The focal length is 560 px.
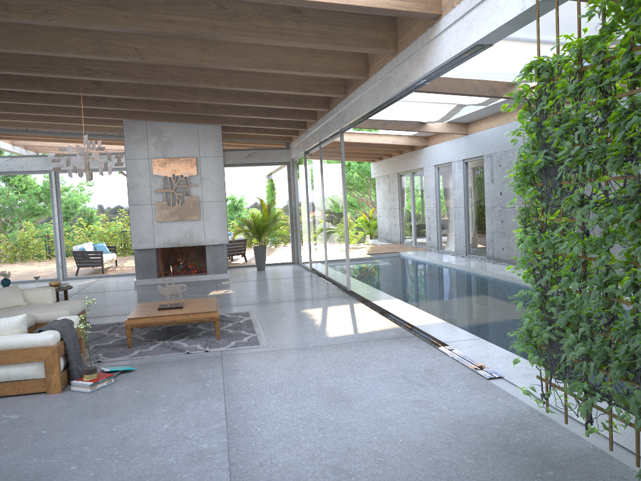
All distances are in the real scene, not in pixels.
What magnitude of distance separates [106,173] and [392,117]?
709 centimetres

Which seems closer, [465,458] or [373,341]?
[465,458]

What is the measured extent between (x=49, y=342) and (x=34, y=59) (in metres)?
4.54

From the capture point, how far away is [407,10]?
483cm

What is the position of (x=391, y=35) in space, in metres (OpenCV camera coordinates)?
(0.77, -2.23, 6.03)

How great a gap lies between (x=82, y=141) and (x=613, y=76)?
13017mm

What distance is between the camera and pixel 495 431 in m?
3.58

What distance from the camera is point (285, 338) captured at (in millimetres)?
6415

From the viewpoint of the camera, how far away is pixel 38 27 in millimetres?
6415

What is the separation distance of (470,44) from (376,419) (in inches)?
118

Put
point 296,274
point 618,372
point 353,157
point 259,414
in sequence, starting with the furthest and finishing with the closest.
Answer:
point 353,157 > point 296,274 > point 259,414 > point 618,372

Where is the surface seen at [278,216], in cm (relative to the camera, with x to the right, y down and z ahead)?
(-111, -63, 1456)

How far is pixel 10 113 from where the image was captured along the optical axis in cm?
1166

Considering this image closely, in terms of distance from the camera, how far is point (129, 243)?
13.9m

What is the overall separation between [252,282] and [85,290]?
3434 mm

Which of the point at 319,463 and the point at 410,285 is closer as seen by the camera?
the point at 319,463

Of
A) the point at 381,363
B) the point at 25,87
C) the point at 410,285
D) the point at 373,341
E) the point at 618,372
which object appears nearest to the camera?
the point at 618,372

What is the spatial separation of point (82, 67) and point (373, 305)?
527 centimetres

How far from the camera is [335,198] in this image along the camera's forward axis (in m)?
10.2

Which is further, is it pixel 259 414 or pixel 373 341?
pixel 373 341

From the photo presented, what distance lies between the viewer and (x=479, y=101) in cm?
1062

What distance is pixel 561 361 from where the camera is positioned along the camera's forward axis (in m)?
3.34

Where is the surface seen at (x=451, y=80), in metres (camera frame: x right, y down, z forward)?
(2.22, -2.72, 9.42)
